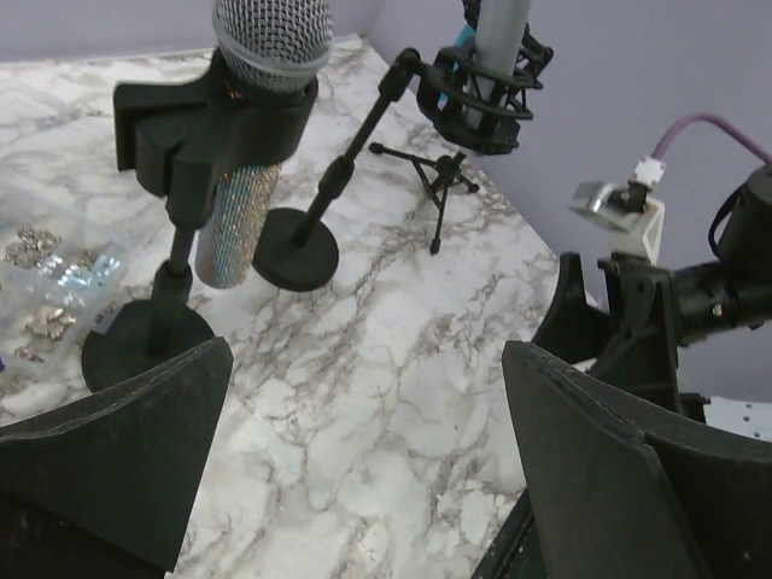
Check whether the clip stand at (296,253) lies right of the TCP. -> No
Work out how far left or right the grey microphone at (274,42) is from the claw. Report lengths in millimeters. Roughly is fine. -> 40 to the left
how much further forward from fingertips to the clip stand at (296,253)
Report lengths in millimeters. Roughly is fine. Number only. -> 295
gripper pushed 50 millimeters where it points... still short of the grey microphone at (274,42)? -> Yes
